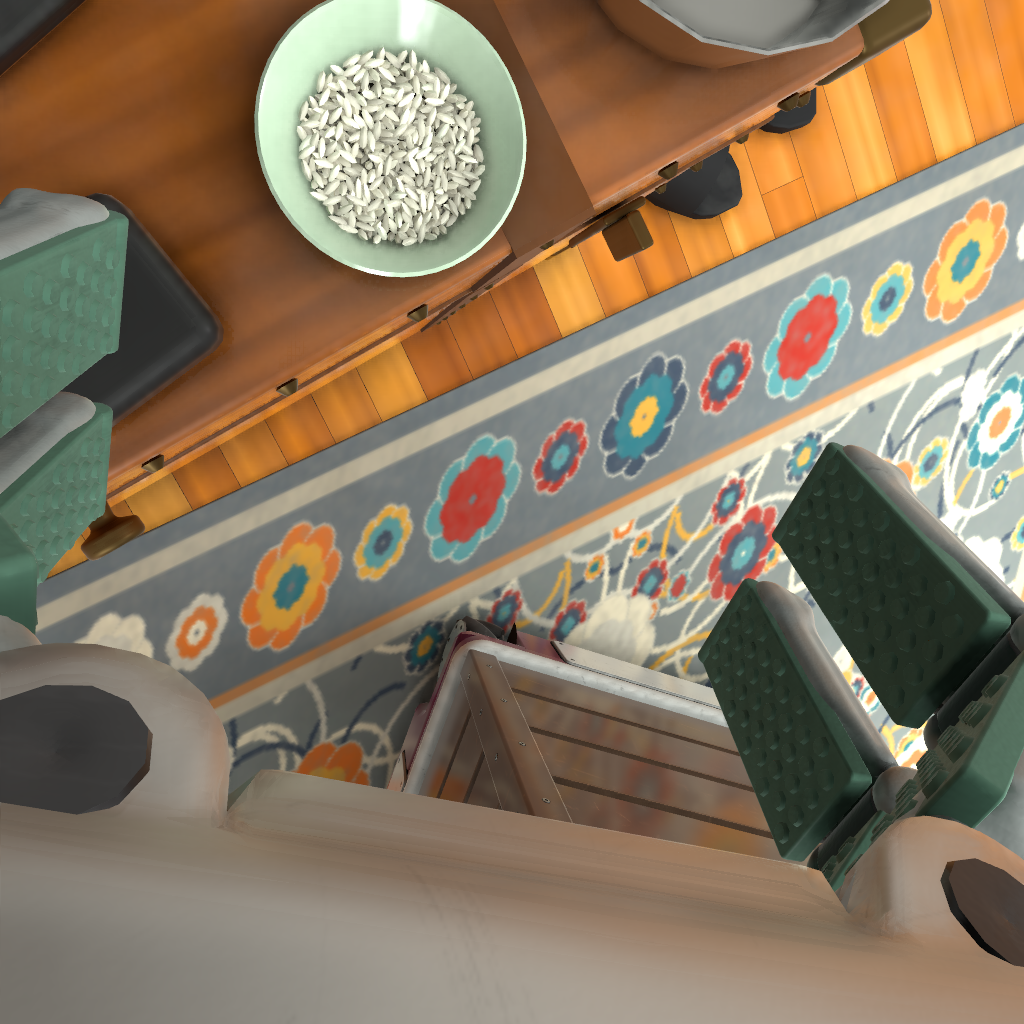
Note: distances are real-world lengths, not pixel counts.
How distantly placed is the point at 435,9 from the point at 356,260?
0.278ft

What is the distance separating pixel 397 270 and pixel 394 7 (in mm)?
84

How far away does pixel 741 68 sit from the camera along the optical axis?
0.296 m

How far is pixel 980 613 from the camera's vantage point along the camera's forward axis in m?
0.091

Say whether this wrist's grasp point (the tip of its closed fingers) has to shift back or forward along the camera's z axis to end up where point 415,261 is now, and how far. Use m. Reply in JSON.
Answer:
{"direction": "forward", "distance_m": 0.137}

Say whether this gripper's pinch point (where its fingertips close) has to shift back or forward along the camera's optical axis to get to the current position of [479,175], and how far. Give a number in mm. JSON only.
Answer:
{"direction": "forward", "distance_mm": 147}

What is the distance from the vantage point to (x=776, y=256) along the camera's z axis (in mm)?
899

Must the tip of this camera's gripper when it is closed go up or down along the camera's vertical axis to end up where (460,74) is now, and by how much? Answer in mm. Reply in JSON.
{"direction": "up", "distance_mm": 147}

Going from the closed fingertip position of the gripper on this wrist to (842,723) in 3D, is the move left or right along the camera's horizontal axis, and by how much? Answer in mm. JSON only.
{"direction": "right", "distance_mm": 58}

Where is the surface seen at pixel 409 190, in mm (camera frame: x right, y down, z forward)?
(-36, -114, 270)

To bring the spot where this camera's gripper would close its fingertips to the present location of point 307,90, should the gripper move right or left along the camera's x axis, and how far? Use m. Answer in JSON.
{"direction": "left", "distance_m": 0.062}

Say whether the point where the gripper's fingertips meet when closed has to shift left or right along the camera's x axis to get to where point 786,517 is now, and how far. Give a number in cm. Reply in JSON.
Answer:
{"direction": "right", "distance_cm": 5.6}

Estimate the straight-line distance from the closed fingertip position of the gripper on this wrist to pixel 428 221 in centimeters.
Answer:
17.7

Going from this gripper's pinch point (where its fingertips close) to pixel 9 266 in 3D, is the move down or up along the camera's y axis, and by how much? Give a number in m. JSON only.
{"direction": "up", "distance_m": 0.019}

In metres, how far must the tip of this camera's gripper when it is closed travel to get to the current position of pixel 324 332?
0.178

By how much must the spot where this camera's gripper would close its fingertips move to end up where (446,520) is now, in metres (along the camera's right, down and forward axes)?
(-0.068, 0.016, 0.752)

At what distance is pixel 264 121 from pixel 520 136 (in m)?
0.085

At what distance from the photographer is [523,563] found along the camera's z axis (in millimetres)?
908

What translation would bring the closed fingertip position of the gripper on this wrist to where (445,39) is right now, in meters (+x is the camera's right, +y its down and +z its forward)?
(-0.015, -0.154, 0.128)

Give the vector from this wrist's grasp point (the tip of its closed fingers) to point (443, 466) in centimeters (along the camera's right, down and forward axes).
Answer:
(-7.1, -4.6, 74.1)
